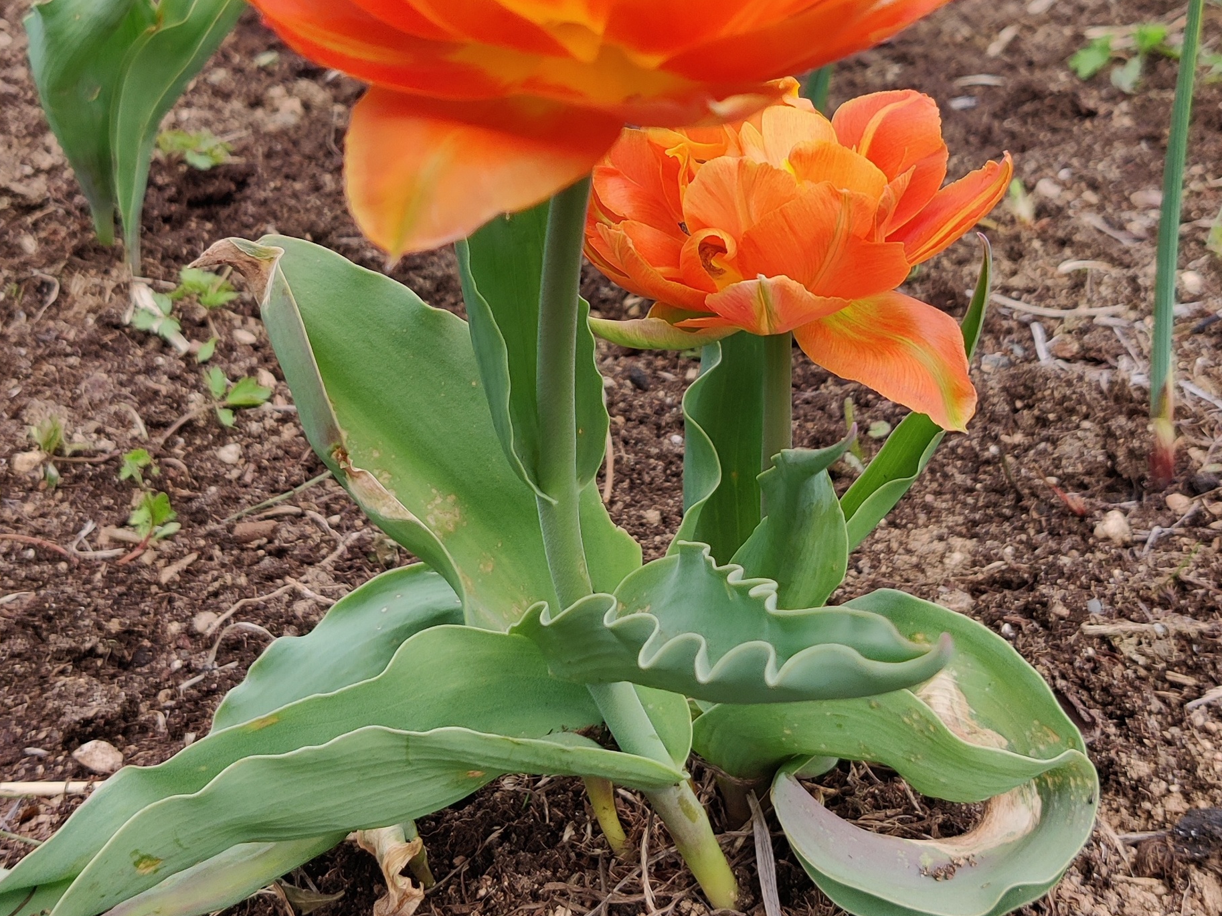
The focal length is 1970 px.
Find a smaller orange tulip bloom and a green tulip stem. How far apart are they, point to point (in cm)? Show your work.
Smaller orange tulip bloom: pixel (803, 237), depth ≈ 34.0 cm
Green tulip stem: pixel (573, 543), depth ≈ 35.1 cm
Difference across the image ≈ 6.8 cm
Depth difference = 35.1 - 34.0 = 1.1 cm
Straight-line distance = √(difference across the image² + depth difference²) = √(6.8² + 1.1²) = 6.9 cm
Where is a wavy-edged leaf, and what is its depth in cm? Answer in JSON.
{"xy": [291, 785], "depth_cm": 32.2}
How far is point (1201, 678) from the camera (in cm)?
44.3
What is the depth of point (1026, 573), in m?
0.473
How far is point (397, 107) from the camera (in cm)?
27.2
